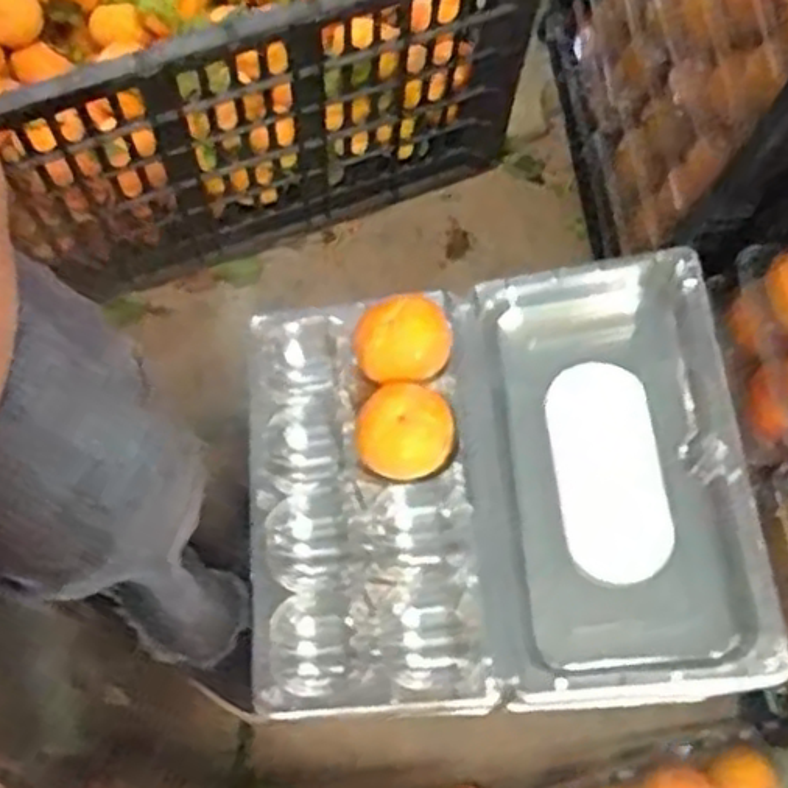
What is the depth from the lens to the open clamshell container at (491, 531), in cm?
57.1
